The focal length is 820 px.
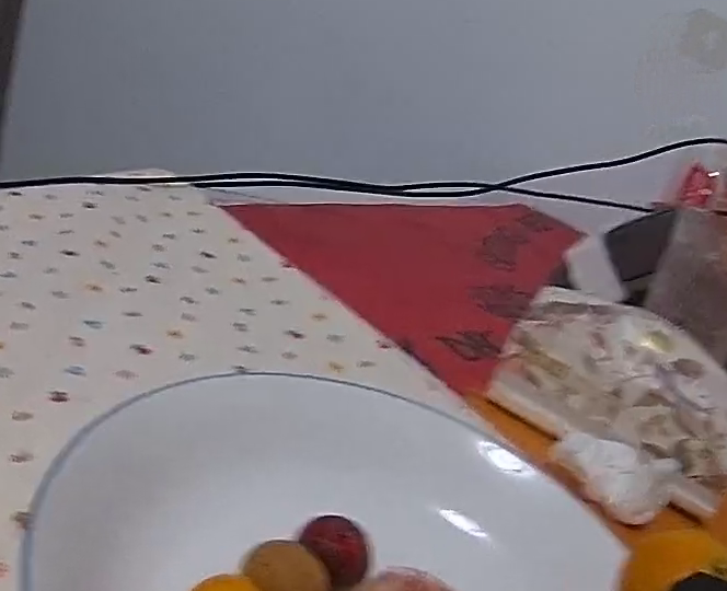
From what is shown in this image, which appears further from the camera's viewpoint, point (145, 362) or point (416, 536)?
point (145, 362)

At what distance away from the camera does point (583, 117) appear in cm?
86.1

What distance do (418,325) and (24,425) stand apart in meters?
0.259

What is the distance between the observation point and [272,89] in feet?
3.750

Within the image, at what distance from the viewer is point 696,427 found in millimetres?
386

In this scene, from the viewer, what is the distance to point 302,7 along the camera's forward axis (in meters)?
1.092

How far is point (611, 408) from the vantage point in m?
0.399

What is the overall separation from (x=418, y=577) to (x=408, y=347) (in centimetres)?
21.8

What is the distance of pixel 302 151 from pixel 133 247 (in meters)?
0.705

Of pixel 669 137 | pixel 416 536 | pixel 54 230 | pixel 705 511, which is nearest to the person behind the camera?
pixel 416 536

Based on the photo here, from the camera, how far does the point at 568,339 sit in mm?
406

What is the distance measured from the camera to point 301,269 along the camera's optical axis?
1.625 feet

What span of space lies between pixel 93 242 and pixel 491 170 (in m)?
0.607

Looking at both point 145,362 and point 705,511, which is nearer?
point 145,362

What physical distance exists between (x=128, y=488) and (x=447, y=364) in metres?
0.248

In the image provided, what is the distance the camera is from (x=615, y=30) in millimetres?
821

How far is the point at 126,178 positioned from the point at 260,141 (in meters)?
0.669

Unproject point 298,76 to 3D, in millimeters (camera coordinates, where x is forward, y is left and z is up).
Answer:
(1111, 81, 307)

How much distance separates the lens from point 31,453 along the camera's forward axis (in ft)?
0.875

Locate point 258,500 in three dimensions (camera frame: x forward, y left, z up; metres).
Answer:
(0.265, 0.035, -0.068)

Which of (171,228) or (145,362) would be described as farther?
(171,228)

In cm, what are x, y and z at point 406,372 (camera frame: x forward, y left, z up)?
(40.3, -2.1, -3.8)

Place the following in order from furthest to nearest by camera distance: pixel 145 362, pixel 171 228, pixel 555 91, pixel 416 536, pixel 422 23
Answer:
pixel 422 23, pixel 555 91, pixel 171 228, pixel 145 362, pixel 416 536
